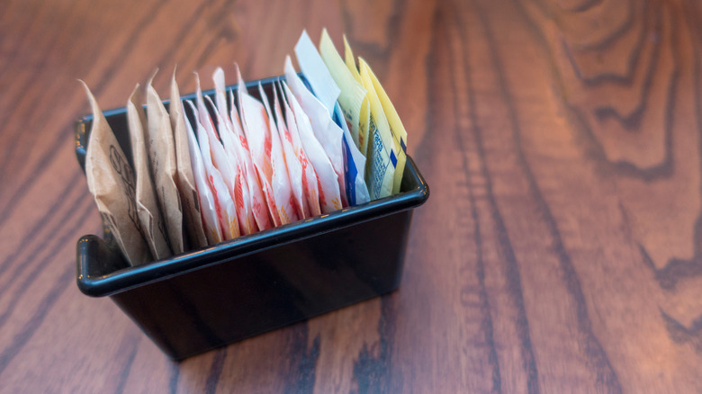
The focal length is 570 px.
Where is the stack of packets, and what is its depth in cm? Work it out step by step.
Pixel: (246, 156)
Edges: (94, 194), (397, 116)
Apparent size = √((397 - 94)² + (194 - 116)²) = 313 px
Actual size ≈ 9.7 cm
Depth = focal length × actual size / apparent size = 570 × 9.7 / 313 = 17.7 cm
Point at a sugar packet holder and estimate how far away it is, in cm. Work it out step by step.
Pixel: (253, 265)
Edges: (80, 287), (404, 246)
Apparent size = √((404 - 80)² + (287 - 246)²) = 327 px
Actual size ≈ 10.1 cm
Depth = focal length × actual size / apparent size = 570 × 10.1 / 327 = 17.6 cm
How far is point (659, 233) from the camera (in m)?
0.226
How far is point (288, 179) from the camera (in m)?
0.175
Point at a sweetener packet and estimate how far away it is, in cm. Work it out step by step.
Pixel: (113, 187)
Edges: (81, 81), (137, 264)
Apparent size = √((137 - 81)² + (264 - 81)²) = 191 px
Actual size ≈ 5.7 cm
Depth = focal length × actual size / apparent size = 570 × 5.7 / 191 = 17.0 cm
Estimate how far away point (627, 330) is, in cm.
20.1
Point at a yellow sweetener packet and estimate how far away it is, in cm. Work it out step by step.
Pixel: (378, 142)
Edges: (360, 58), (385, 196)
Apparent size = √((385 - 360)² + (196 - 58)²) = 140 px
Actual size ≈ 4.3 cm
Depth = focal length × actual size / apparent size = 570 × 4.3 / 140 = 17.5 cm
